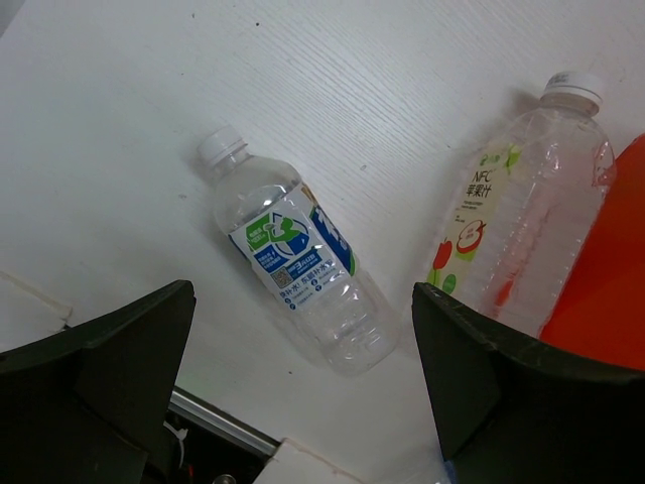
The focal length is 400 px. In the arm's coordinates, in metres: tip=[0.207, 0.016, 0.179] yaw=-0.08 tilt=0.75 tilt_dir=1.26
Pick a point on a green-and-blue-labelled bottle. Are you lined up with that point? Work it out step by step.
Green-and-blue-labelled bottle: at (302, 267)
Going straight down, the gripper lands at: (274, 245)
Offset right in the image ≈ 0.018 m
Offset up in the image ≈ -0.016 m
Image right, in the arm's axes = (cos(yaw), sin(yaw)) = (cos(-0.08), sin(-0.08)) = (0.997, -0.080)
Image up, in the arm's axes = (-sin(yaw), cos(yaw)) = (0.080, 0.997)
Move = offset right × image right + offset up × image up = 0.018 × (0.997, -0.080) + (-0.016) × (0.080, 0.997) = (0.017, -0.017) m
Goal = tip + move = (0.207, 0.016) + (0.017, -0.017) = (0.224, -0.001) m
Distance to move = √(0.017² + (-0.017)²) = 0.024 m
Lined up (within 0.02 m)? 0.024 ≥ 0.02, so no
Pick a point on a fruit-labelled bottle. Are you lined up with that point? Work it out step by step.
Fruit-labelled bottle: at (514, 232)
Going straight down, the gripper lands at: (274, 245)
Offset right in the image ≈ 0.160 m
Offset up in the image ≈ 0.006 m
Image right, in the arm's axes = (cos(yaw), sin(yaw)) = (cos(-0.08), sin(-0.08)) = (0.997, -0.080)
Image up, in the arm's axes = (-sin(yaw), cos(yaw)) = (0.080, 0.997)
Move = offset right × image right + offset up × image up = 0.160 × (0.997, -0.080) + 0.006 × (0.080, 0.997) = (0.160, -0.007) m
Goal = tip + move = (0.207, 0.016) + (0.160, -0.007) = (0.367, 0.009) m
Distance to move = √(0.160² + (-0.007)²) = 0.160 m
Lined up (within 0.02 m)? 0.160 ≥ 0.02, so no
